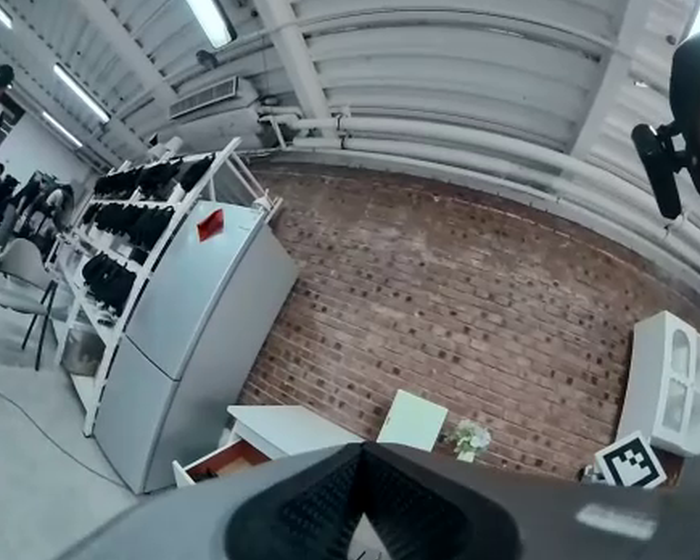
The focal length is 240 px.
Tell me the distance from the viewpoint to pixel 145,290. Report lengths in centimeters.
109.9
What's the depth of pixel 253,116 in this frame in centimeters?
194.0
I want the one farther from the camera, pixel 235,292 or pixel 419,428.
pixel 235,292
What's the distance from my viewpoint to pixel 359,267 in centimeters?
156.1
What's the range from the camera to pixel 238,390 in centimeters?
129.2
Taking depth into account, what's the distance between pixel 359,267 and pixel 235,292 in centimeters?
77.0
how far away is pixel 229,385 from the camera in this shot
Report lengths in centimeters.
119.9
Tell me how far it is between pixel 253,116 and pixel 229,385. Report lengths in centimeters.
217.4
